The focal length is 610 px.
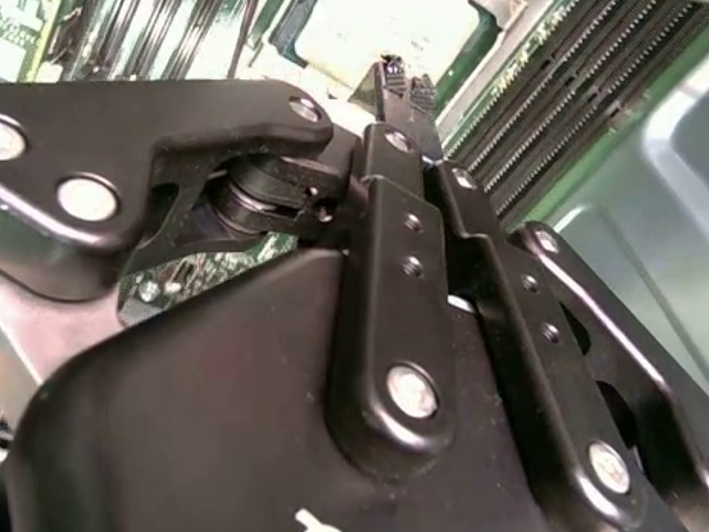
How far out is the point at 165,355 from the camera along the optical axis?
0.07 meters

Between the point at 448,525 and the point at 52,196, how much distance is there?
0.06m

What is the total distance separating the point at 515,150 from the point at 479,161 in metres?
0.01

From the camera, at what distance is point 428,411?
2.74 inches

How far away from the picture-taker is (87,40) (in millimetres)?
170

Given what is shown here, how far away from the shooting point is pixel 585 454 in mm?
75

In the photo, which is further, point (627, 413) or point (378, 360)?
point (627, 413)

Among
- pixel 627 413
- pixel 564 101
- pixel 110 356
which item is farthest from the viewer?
pixel 564 101

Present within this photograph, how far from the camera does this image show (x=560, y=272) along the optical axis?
0.12 metres

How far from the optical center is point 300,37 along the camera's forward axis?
0.557ft

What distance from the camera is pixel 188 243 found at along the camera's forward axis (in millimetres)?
106

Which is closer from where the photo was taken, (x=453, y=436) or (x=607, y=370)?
(x=453, y=436)

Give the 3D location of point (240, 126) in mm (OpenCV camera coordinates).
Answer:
(-19, -24, 102)

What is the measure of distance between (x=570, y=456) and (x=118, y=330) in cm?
5.7

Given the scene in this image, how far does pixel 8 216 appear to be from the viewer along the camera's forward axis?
6.7cm

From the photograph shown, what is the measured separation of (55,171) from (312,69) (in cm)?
11.6

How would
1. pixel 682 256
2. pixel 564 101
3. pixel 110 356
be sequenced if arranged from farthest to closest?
pixel 564 101
pixel 682 256
pixel 110 356

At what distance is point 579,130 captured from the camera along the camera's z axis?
199 millimetres

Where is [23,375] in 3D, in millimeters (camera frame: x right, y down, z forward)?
(-37, 12, 68)

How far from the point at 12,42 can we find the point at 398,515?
0.18 meters

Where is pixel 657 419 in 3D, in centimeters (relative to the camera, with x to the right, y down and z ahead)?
(5.1, 2.6, 10.2)

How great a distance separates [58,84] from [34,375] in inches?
1.68

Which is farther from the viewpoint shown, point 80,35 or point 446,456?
point 80,35
